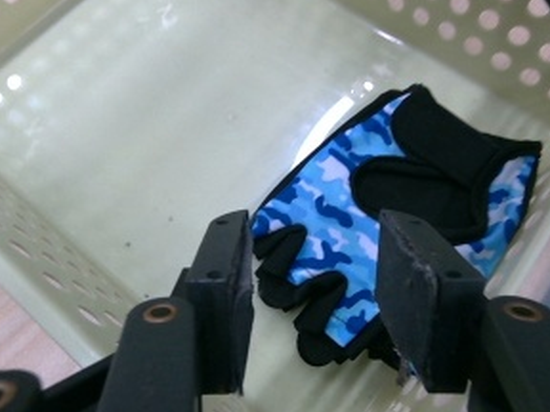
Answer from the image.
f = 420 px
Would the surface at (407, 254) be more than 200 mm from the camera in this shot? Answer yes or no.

no

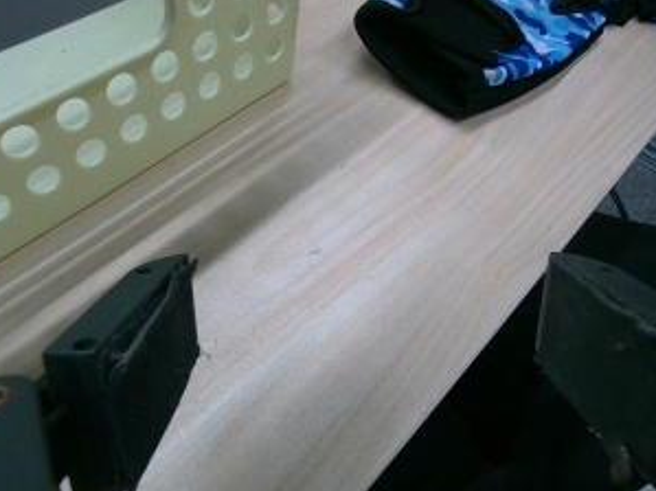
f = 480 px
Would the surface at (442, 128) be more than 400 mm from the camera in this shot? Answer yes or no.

no

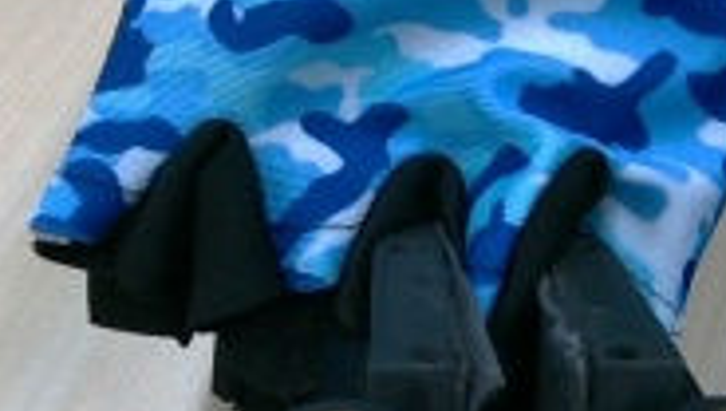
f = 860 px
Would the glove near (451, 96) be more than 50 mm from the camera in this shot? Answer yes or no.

yes

